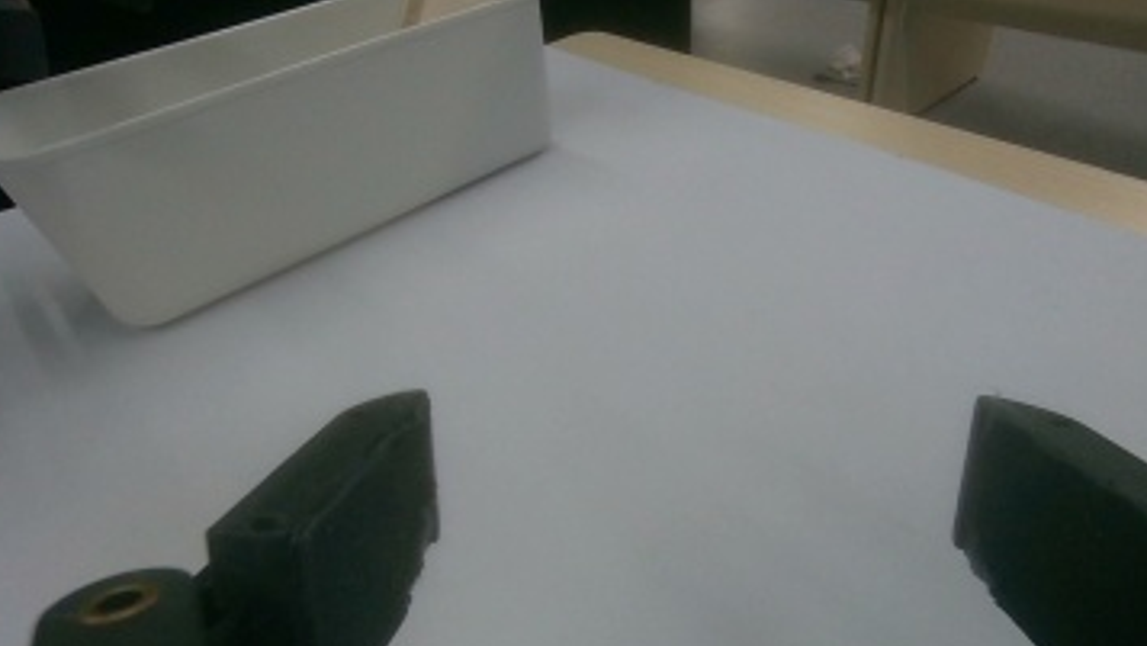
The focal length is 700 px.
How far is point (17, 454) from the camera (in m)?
0.29
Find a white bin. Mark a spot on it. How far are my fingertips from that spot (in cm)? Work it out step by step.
Where the fingertips would meet: at (687, 422), depth ≈ 11.2 cm
White bin: at (194, 162), depth ≈ 31.2 cm
Ahead = object depth - fingertip depth = 31.2 - 11.2 = 20.0 cm
Right of the fingertips ≈ -20.6 cm
Down from the fingertips ≈ -10.5 cm
Total distance = √(ahead² + right² + down²) = √(20.0² + (-20.6)² + (-10.5)²) = 30.6 cm
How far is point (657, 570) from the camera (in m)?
0.22
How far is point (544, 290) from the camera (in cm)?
33.9
